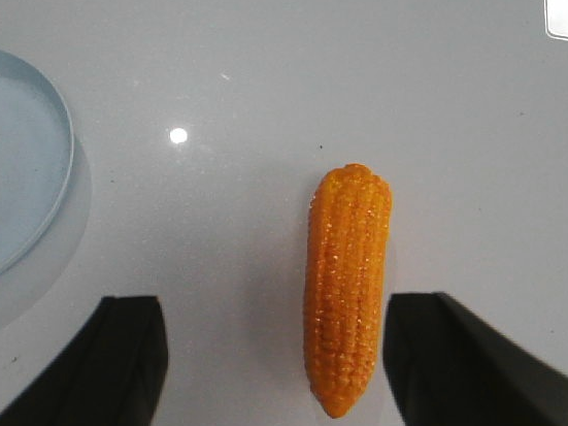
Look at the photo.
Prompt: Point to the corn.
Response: (x=346, y=286)

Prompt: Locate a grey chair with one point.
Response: Not in frame

